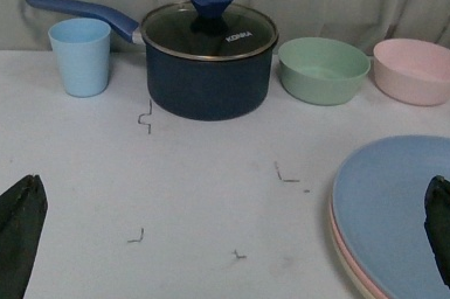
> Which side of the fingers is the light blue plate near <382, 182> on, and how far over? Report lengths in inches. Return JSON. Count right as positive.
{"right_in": 7.3}
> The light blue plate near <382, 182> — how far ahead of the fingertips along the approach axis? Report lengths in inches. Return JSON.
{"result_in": 10.5}
